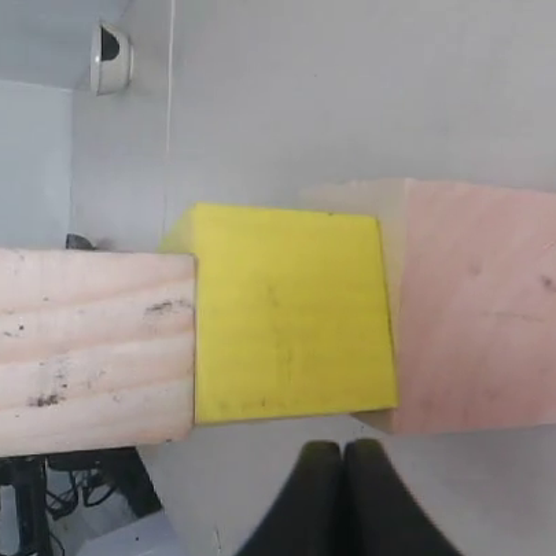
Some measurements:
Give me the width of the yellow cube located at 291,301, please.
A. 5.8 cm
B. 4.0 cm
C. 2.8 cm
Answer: A
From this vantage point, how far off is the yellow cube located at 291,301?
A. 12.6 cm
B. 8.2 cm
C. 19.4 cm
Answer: C
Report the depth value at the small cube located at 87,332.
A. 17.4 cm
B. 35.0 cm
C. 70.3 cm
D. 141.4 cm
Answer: A
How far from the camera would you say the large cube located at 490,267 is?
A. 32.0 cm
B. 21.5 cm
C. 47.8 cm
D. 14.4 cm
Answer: B
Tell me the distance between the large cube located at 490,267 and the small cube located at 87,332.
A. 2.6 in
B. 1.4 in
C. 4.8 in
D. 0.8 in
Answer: C
